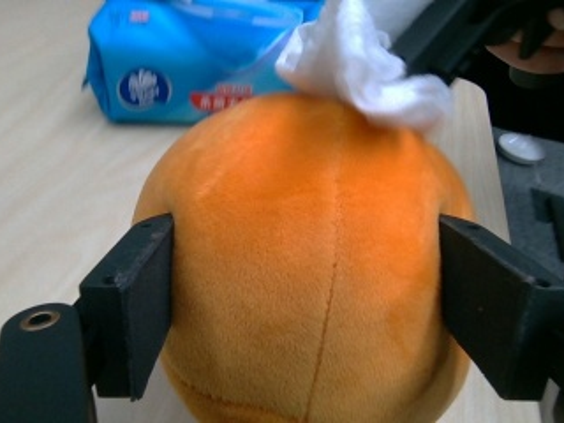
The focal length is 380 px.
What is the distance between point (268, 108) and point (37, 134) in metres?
0.24

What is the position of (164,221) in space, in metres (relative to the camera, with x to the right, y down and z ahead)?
(-0.026, 0.002, 0.085)

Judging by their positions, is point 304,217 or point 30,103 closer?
point 304,217

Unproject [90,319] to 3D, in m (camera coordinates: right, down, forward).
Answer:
(-0.033, 0.019, 0.064)

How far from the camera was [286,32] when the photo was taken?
26.6 cm

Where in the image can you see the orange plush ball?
(311, 265)

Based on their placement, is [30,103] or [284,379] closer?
[284,379]

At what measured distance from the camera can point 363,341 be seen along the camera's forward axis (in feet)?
0.24

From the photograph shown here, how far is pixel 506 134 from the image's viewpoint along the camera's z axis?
4.875 feet

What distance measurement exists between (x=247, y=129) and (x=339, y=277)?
41 mm

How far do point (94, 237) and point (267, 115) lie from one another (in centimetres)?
15.9

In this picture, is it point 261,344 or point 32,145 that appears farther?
point 32,145

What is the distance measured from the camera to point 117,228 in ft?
0.70

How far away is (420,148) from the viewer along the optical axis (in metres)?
0.09

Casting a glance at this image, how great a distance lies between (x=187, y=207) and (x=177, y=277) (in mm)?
16

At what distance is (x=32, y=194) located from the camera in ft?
0.74

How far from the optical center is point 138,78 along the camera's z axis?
0.26m

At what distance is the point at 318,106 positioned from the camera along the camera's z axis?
9.0cm
